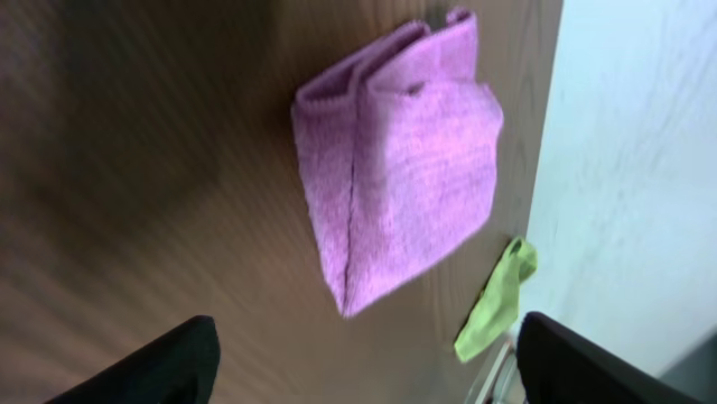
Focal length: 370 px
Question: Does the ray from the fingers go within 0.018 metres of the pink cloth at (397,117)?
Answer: no

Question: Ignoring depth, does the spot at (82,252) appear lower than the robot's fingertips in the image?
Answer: No.

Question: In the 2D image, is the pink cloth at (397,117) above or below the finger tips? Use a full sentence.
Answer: The pink cloth at (397,117) appears above the finger tips in the 2D image.

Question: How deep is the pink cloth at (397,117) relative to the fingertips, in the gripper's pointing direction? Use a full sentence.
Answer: The along-axis distance from the fingertips to the pink cloth at (397,117) works out to 10.3 centimetres.

